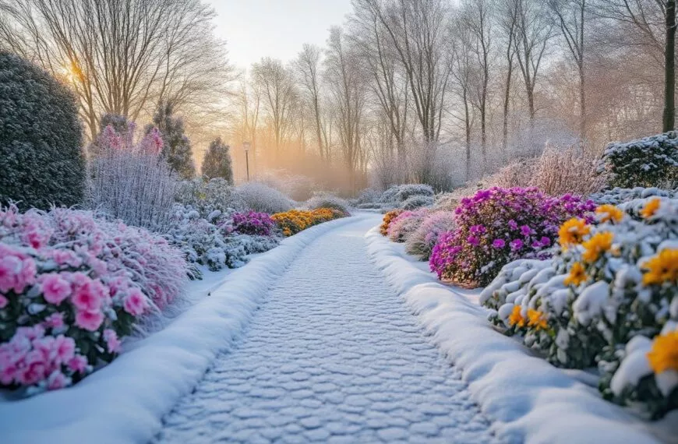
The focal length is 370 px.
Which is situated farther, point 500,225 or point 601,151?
point 601,151

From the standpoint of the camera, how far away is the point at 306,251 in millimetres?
6559

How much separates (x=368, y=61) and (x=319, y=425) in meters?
21.7

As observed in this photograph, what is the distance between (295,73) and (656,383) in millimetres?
29538

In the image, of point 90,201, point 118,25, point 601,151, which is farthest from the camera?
point 118,25

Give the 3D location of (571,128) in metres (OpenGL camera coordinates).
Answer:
(11.29, 4.56, -17.97)

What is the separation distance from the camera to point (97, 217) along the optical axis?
436cm

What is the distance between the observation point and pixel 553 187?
5.68 meters

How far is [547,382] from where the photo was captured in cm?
171

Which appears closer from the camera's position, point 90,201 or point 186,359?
point 186,359

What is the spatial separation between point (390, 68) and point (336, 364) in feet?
69.2

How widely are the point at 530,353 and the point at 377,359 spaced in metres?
0.87

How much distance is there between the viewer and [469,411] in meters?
1.72

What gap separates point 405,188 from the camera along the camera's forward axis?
50.0ft

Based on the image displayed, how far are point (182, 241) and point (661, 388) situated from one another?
15.2 ft

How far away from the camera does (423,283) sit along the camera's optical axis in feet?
12.4

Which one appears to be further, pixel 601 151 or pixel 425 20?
pixel 425 20

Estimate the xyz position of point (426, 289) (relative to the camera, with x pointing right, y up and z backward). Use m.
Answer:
(0.82, -0.63, -3.45)

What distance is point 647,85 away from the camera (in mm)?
15164

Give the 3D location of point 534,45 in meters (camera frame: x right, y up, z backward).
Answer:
(10.38, 9.39, -19.69)

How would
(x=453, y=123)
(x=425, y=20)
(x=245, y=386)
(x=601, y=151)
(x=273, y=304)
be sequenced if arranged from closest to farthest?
(x=245, y=386), (x=273, y=304), (x=601, y=151), (x=425, y=20), (x=453, y=123)

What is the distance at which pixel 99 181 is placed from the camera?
193 inches

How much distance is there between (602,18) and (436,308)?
622 inches
